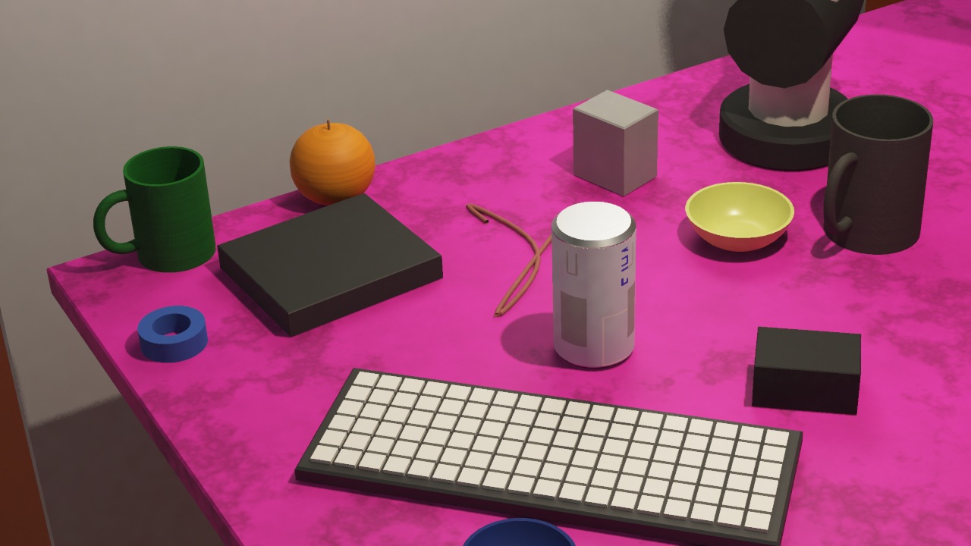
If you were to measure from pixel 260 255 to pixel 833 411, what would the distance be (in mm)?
510

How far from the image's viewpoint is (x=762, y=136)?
164.7 cm

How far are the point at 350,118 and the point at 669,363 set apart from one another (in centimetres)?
62.8

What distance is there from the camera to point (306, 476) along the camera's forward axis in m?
1.295

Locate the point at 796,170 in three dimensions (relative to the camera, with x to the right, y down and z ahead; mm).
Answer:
(294, -97, 1656)

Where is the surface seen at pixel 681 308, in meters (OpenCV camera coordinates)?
(0.165, 0.030, 1.473)

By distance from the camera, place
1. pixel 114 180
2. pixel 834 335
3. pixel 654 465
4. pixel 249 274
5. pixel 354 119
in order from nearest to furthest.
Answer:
1. pixel 654 465
2. pixel 834 335
3. pixel 249 274
4. pixel 114 180
5. pixel 354 119

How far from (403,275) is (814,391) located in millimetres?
370

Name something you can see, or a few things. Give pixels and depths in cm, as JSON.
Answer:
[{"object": "can", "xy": [593, 284], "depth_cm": 135.7}]

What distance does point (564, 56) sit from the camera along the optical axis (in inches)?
79.52

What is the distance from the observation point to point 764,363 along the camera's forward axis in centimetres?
133.7

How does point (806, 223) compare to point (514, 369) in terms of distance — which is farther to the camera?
point (806, 223)

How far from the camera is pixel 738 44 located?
5.308 ft

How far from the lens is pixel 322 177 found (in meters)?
1.591

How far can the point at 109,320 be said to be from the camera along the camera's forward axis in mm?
1489

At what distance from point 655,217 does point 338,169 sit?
29.2 centimetres

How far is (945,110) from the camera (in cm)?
174.7

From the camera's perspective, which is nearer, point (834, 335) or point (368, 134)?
point (834, 335)
